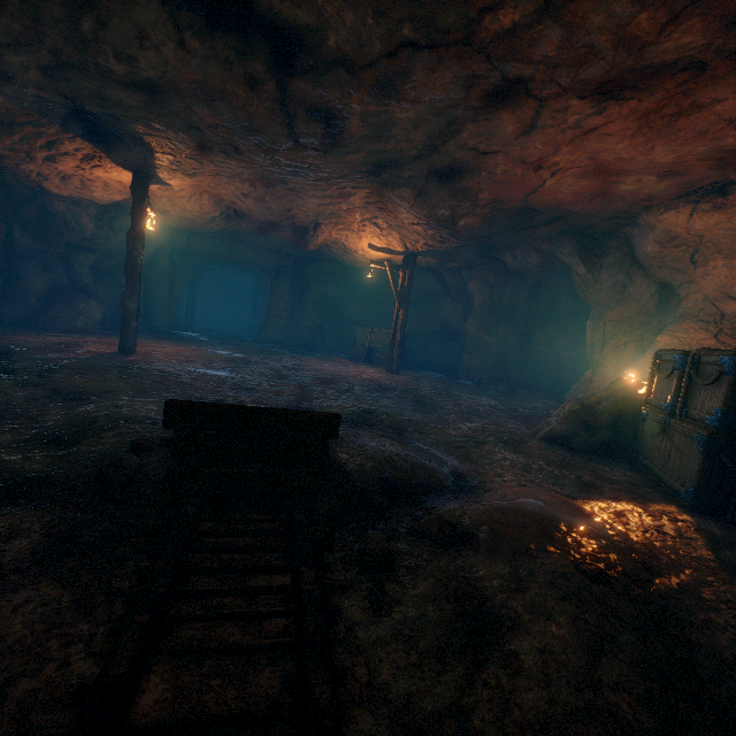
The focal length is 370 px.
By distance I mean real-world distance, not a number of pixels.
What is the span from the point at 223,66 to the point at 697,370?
7333 mm

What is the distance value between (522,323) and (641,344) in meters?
6.98

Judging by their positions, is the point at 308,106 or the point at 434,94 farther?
the point at 308,106

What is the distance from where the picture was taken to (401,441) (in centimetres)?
531

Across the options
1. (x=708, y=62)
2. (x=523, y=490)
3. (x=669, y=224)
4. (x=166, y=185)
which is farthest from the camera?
(x=166, y=185)

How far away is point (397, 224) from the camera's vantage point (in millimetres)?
11945

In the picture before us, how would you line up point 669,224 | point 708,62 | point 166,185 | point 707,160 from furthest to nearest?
1. point 166,185
2. point 669,224
3. point 707,160
4. point 708,62

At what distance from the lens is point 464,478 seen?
415 cm

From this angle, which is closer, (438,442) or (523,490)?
(523,490)

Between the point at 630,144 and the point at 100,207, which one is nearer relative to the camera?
the point at 630,144

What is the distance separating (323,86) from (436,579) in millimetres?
6113

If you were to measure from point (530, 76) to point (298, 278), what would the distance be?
59.3 feet

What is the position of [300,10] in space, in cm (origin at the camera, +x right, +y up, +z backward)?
(-76, 402, -414)

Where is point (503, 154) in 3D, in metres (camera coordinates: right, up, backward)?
(2.40, 3.79, -6.54)

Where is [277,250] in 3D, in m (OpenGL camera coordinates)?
(-4.87, 6.36, -19.86)

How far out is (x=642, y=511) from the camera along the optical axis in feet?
12.6

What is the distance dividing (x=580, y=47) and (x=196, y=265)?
22637 mm

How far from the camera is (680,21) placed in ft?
11.6

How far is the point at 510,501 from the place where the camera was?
3279 mm

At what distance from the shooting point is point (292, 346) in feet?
68.9

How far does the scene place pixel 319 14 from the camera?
4.13 m

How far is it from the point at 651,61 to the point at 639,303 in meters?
7.61

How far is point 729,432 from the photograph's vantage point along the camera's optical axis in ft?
12.8
